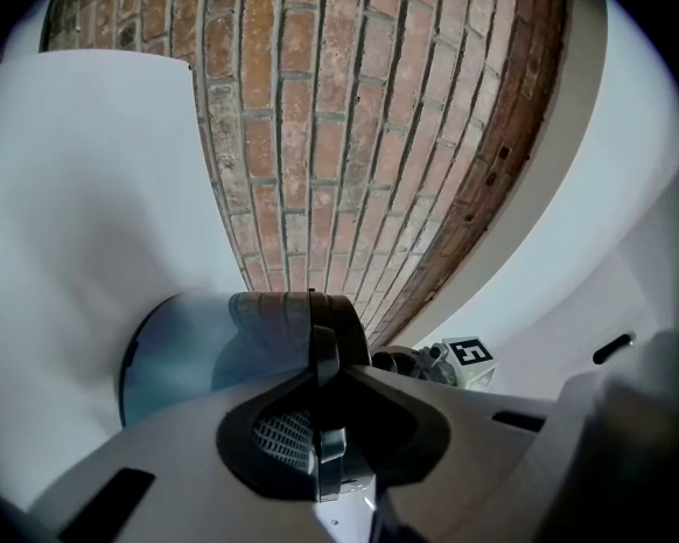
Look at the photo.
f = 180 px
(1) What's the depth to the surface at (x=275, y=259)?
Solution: 44.0 cm
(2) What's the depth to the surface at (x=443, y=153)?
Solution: 29.9 cm
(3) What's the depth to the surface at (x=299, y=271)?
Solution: 48.4 cm
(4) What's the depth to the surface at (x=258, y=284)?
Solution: 49.6 cm
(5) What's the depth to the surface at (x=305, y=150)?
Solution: 27.1 cm
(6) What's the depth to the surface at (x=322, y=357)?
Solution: 9.3 cm
